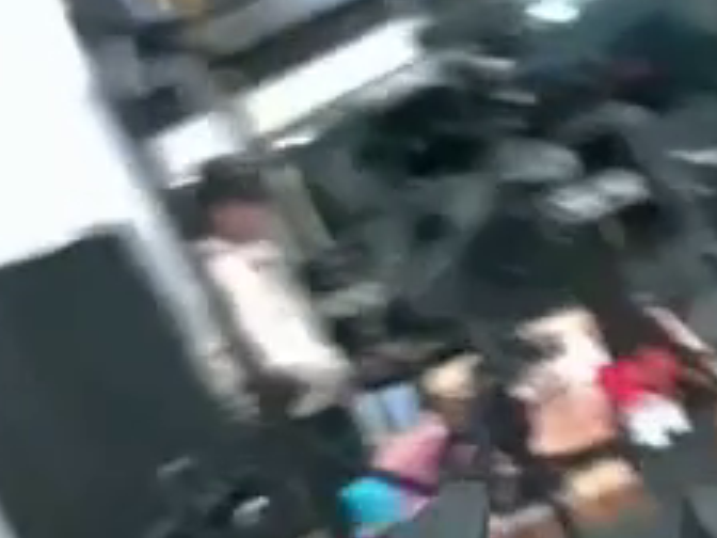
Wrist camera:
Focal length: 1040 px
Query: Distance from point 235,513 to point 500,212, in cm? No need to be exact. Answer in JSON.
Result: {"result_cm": 181}
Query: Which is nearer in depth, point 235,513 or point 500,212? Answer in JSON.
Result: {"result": "point 500,212"}
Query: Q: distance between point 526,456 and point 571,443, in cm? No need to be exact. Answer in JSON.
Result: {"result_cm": 9}
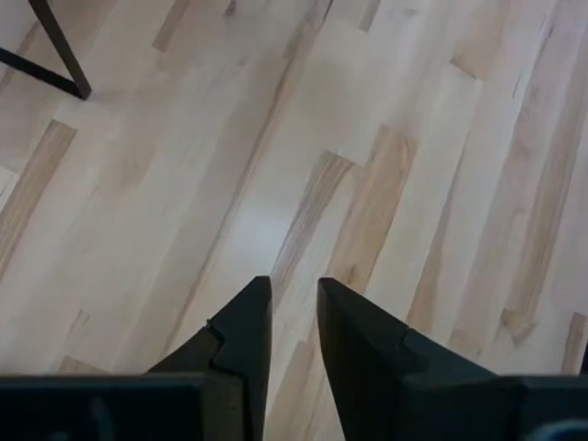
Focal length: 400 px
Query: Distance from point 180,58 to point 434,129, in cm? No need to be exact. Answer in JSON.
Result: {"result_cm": 25}
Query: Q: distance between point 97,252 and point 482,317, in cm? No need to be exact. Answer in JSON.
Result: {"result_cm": 35}
